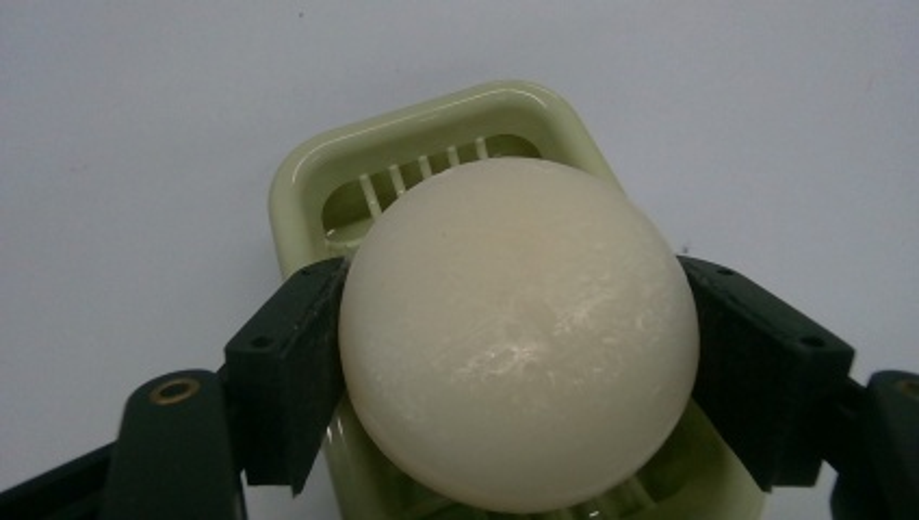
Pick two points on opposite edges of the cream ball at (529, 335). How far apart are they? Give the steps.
True size: about 6.1 cm
Edge pixels: (341, 335), (696, 335)
Size in pixels = 696 - 341 = 355 px
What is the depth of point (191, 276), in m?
0.14
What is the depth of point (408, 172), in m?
0.14
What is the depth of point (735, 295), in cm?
8.0
